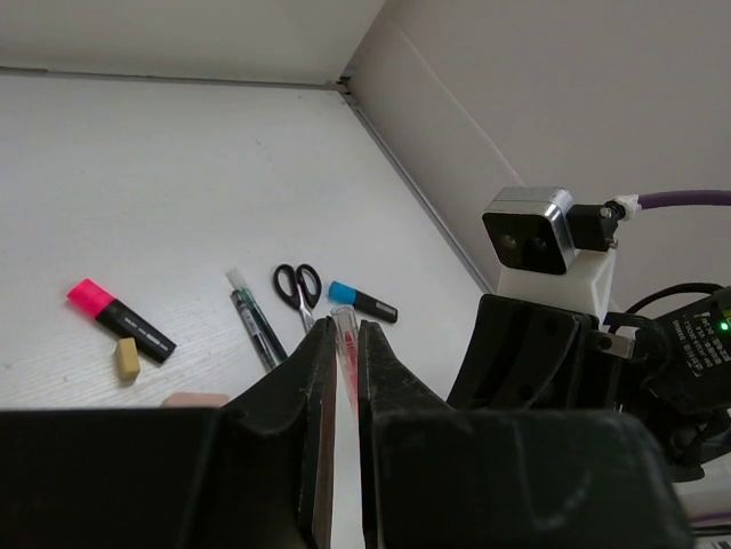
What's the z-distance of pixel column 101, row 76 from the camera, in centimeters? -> ~57.3 centimeters
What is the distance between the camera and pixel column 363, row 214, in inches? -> ~28.3 inches
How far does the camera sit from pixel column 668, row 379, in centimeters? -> ~23.8 centimeters
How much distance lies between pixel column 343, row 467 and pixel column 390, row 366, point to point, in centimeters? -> ~41.5 centimeters
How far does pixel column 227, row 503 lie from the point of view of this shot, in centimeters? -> ~4.0 centimeters
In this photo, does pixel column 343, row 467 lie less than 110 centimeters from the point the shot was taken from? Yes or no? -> yes
